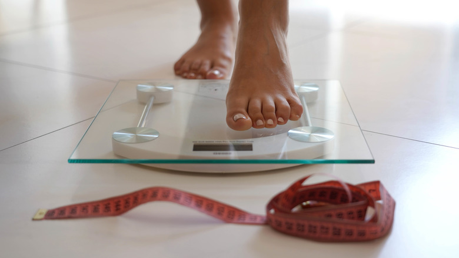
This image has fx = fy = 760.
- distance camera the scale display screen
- 30.1 inches
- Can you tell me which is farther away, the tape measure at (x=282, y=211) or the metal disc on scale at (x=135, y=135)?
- The metal disc on scale
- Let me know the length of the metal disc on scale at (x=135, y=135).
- 1.9 inches
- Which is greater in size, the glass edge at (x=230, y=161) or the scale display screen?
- The glass edge
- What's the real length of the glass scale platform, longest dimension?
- 11.3 inches
